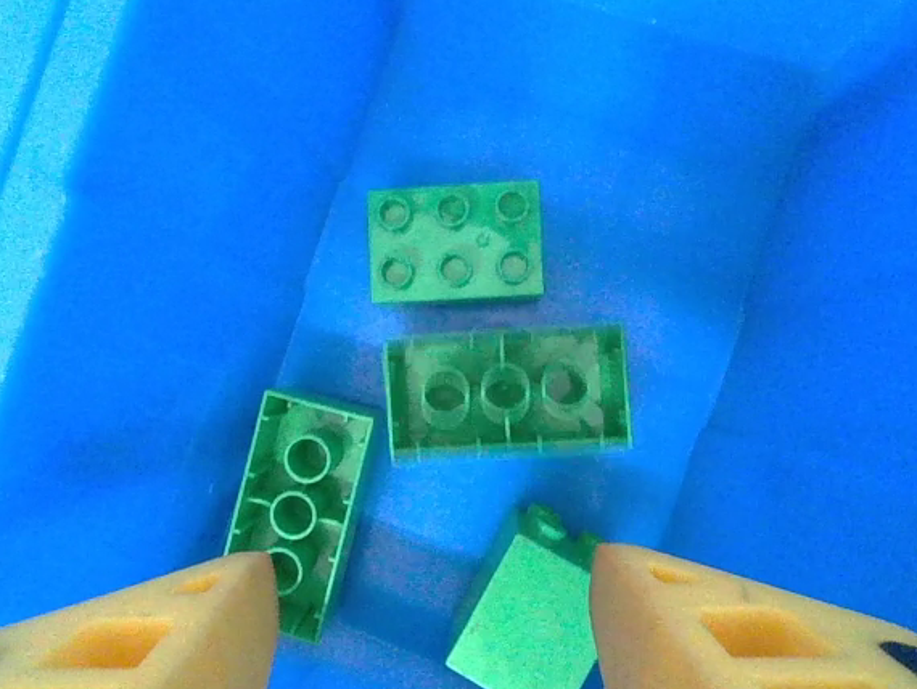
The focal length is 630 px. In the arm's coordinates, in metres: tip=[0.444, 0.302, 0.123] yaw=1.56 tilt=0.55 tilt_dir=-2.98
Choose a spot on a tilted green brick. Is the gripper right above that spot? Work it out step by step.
Tilted green brick: pixel (526, 623)
Going straight down, the gripper lands at: (466, 488)
Offset right in the image ≈ 0.016 m
Offset up in the image ≈ -0.030 m
Image right, in the arm's axes = (cos(yaw), sin(yaw)) = (cos(1.56), sin(1.56)) = (0.011, 1.000)
Image up, in the arm's axes = (-sin(yaw), cos(yaw)) = (-1.000, 0.011)
Move = offset right · image right + offset up · image up = 0.016 · (0.011, 1.000) + (-0.030) · (-1.000, 0.011) = (0.030, 0.016) m
Goal = tip + move = (0.444, 0.302) + (0.030, 0.016) = (0.474, 0.318) m
Length of the move = √(0.030² + 0.016²) = 0.034 m
Lined up (within 0.02 m)? 0.034 ≥ 0.02, so no
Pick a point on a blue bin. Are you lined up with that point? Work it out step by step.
Blue bin: pixel (152, 195)
Going straight down, the gripper lands at: (466, 488)
Offset right in the image ≈ -0.047 m
Offset up in the image ≈ 0.061 m
Image right, in the arm's axes = (cos(yaw), sin(yaw)) = (cos(1.56), sin(1.56)) = (0.011, 1.000)
Image up, in the arm's axes = (-sin(yaw), cos(yaw)) = (-1.000, 0.011)
Move = offset right · image right + offset up · image up = -0.047 · (0.011, 1.000) + 0.061 · (-1.000, 0.011) = (-0.062, -0.046) m
Goal = tip + move = (0.444, 0.302) + (-0.062, -0.046) = (0.382, 0.256) m
Length of the move = √((-0.062)² + (-0.046)²) = 0.077 m
Lined up (within 0.02 m)? 0.077 ≥ 0.02, so no
